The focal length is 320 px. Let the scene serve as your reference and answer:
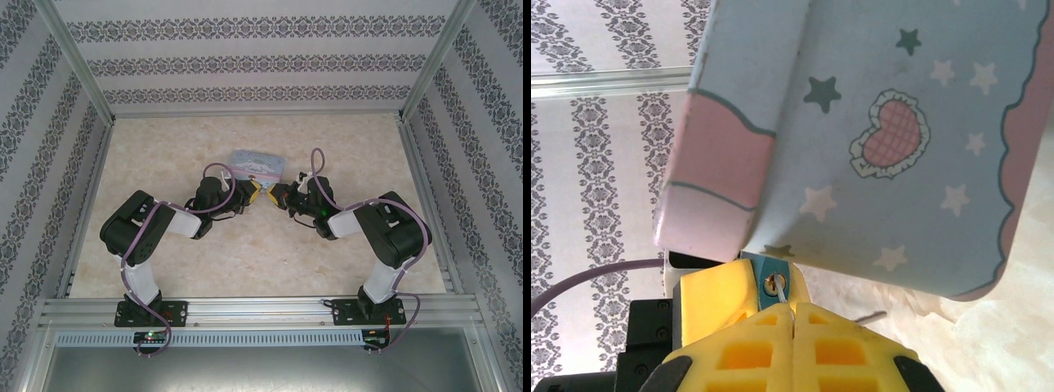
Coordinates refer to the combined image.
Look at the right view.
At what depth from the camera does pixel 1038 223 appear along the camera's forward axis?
0.362ft

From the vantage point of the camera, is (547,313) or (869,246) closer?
(869,246)

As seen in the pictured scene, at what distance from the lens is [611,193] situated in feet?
2.246

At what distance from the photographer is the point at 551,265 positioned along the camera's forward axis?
0.639 metres

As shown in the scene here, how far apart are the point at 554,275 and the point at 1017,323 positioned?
771mm

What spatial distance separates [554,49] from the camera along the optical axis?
597 mm

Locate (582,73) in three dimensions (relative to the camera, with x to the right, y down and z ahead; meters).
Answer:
(-0.448, -0.268, 0.679)

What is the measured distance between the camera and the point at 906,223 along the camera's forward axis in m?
0.076

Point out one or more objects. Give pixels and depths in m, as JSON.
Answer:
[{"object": "padlock", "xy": [760, 273], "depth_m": 0.115}, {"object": "key", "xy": [779, 288], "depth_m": 0.114}]

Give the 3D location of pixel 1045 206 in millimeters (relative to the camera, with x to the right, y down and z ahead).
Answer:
(85, 2, 107)

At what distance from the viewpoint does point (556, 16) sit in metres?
0.525

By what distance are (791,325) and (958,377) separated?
136 mm

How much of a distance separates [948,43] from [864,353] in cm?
6.9

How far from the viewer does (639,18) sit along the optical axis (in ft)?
1.838

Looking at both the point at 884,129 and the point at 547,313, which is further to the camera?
the point at 547,313

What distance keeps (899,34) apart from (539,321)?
80.4 cm

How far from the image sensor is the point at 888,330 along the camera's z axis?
22.9 cm
